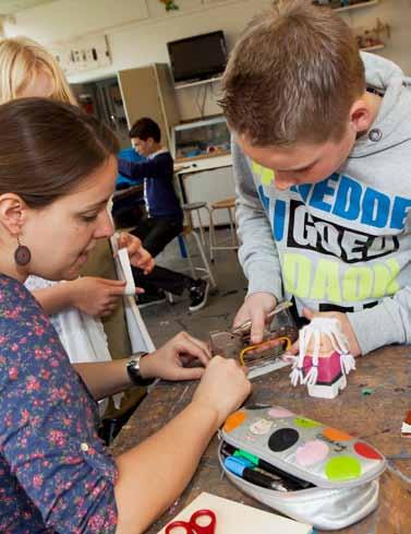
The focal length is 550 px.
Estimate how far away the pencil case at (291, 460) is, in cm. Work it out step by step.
Edge pixels: (218, 436), (378, 499)
Actual size ≈ 21.3 cm
Size in pixels = √((378 − 218)² + (499 − 436)²) = 172 px
Distance from the camera = focal length × actual size ÷ size in pixels = 550 × 21.3 ÷ 172 = 68.1 cm
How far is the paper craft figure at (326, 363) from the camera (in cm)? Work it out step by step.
Edge pixels: (323, 317), (323, 399)
Actual size ≈ 14.1 cm
Size in pixels = 399 − 317 = 82 px
Distance from the camera = focal length × actual size ÷ size in pixels = 550 × 14.1 ÷ 82 = 94.6 cm
